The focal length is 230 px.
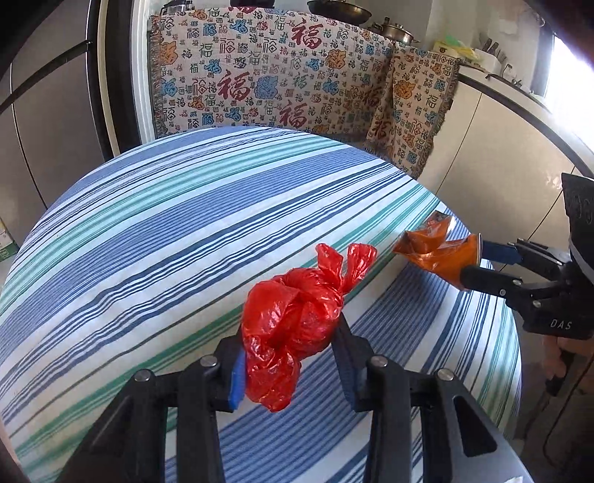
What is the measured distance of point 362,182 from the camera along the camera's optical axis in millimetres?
296

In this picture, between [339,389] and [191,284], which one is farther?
[191,284]

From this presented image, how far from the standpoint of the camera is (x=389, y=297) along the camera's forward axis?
0.179 meters

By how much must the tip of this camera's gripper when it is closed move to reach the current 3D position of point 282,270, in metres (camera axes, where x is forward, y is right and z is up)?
(0.051, -0.008, 0.022)

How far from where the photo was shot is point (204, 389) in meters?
0.062

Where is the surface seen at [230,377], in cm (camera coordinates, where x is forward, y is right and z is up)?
(7.2, -2.3, -4.5)

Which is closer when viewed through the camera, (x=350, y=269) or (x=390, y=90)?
(x=350, y=269)

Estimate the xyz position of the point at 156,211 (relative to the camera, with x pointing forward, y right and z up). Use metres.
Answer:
(0.206, -0.144, 0.045)

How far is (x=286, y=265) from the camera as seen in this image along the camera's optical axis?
0.609 ft

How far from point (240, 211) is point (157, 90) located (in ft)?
2.352

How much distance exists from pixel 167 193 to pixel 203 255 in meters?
0.110

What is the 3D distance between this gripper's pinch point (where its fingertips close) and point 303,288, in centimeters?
2.3

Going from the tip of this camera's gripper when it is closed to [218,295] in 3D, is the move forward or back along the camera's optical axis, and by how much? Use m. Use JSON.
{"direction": "forward", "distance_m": 0.029}

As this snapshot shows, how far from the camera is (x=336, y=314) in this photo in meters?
0.110

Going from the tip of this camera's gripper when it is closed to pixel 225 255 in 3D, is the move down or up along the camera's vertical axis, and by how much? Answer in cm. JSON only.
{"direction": "up", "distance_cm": 3.4}

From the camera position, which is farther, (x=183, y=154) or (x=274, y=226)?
(x=183, y=154)

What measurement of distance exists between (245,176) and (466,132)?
32.28 inches

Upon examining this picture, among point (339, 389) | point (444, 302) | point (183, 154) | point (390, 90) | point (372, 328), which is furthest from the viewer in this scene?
point (390, 90)

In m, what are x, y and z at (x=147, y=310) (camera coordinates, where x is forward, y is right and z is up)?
(0.140, -0.107, -0.041)

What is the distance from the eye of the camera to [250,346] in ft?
0.306

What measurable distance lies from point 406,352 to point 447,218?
127 mm

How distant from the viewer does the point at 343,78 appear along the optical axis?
2.280ft

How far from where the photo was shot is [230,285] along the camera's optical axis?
0.167 meters

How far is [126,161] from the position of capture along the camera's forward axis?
0.893ft

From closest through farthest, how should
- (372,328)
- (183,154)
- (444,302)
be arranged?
(372,328) < (444,302) < (183,154)

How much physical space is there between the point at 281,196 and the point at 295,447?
23.1 cm

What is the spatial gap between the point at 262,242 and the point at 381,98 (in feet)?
3.188
